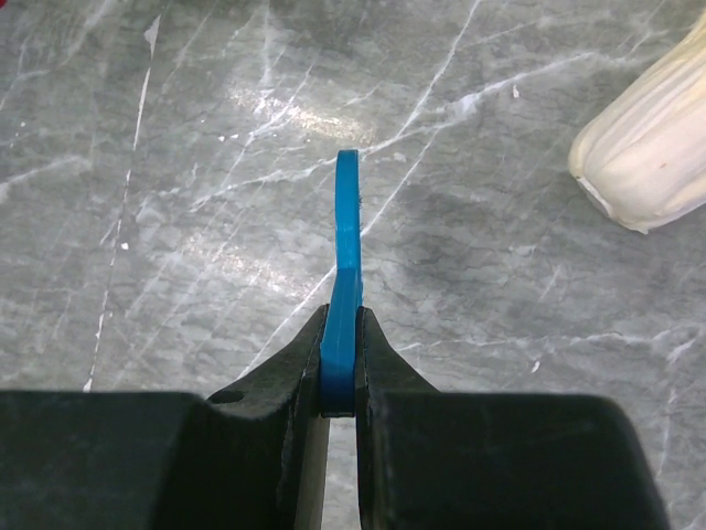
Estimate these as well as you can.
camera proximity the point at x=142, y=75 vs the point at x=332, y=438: the point at x=332, y=438
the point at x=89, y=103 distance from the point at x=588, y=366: 42 centimetres
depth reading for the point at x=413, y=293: 31 centimetres
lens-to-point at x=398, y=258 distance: 31 centimetres
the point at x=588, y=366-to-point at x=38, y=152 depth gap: 5 centimetres
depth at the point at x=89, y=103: 33 centimetres
